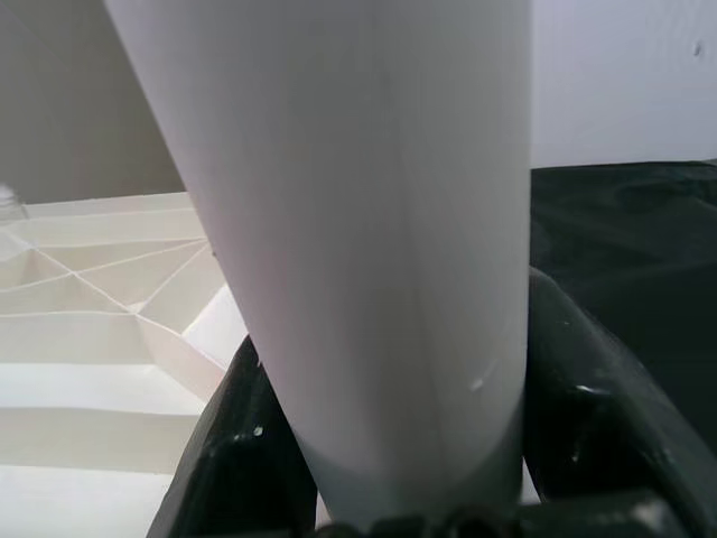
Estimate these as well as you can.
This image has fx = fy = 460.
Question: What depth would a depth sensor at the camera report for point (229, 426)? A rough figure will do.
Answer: The depth is 6 cm.

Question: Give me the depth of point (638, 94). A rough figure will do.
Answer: I'd estimate 40 cm.

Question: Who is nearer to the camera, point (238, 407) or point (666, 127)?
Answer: Point (238, 407) is the nearer one.

